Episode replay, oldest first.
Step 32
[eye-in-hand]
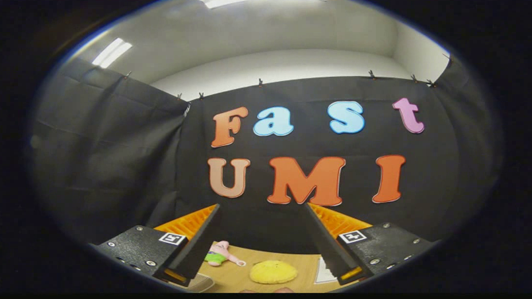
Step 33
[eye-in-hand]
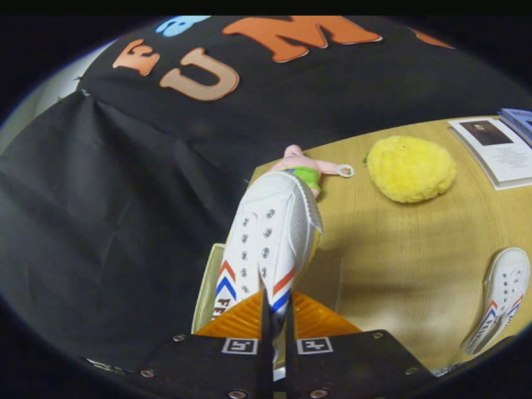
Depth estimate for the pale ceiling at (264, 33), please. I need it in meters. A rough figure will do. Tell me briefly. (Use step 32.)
The pale ceiling at (264, 33) sits about 1.2 m away.
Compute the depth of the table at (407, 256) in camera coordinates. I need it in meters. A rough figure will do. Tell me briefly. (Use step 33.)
The table at (407, 256) sits about 0.3 m away.
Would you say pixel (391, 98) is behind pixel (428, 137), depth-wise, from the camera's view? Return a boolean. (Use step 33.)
True
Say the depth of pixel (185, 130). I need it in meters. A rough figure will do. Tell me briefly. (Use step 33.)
Maybe 0.8 m.
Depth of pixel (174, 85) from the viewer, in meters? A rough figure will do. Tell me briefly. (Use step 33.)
I'd say 0.6 m.
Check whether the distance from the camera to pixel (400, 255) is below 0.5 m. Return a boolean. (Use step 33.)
True
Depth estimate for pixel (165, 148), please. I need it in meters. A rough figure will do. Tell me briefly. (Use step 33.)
0.8 m from the camera.
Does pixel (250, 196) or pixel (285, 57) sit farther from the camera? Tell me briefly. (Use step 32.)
That's pixel (285, 57).
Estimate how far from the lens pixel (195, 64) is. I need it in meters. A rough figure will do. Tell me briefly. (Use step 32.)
Looks like 1.6 m.
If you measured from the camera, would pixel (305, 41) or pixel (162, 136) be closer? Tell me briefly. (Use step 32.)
I'd say pixel (162, 136).
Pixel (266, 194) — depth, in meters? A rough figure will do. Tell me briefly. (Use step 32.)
Approximately 0.7 m.
